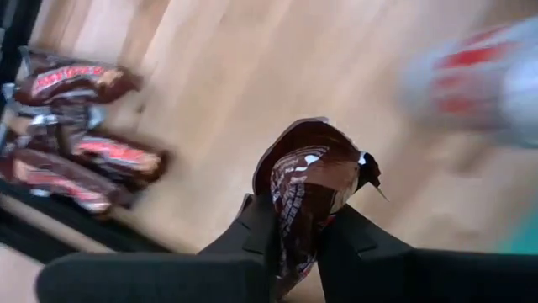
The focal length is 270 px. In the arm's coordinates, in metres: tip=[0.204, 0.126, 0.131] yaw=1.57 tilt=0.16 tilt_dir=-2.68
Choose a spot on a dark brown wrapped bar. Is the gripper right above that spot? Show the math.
Dark brown wrapped bar: at (310, 189)
Spot straight below the gripper: (295, 201)
Error right in the picture: about 0.003 m
Error up in the picture: about 0.017 m
Picture right, in the arm's axes = (cos(yaw), sin(yaw)) = (cos(1.57), sin(1.57)) = (0.001, 1.000)
Picture up, in the arm's axes = (-sin(yaw), cos(yaw)) = (-1.000, 0.001)
Move = error right * picture right + error up * picture up = 0.003 * (0.001, 1.000) + 0.017 * (-1.000, 0.001) = (-0.017, 0.003) m
Goal = tip + move = (0.204, 0.126) + (-0.017, 0.003) = (0.187, 0.129) m
Length of the move = sqrt((-0.017)^2 + 0.003^2) = 0.017 m
Lined up (within 0.02 m)? 0.017 < 0.02, so yes
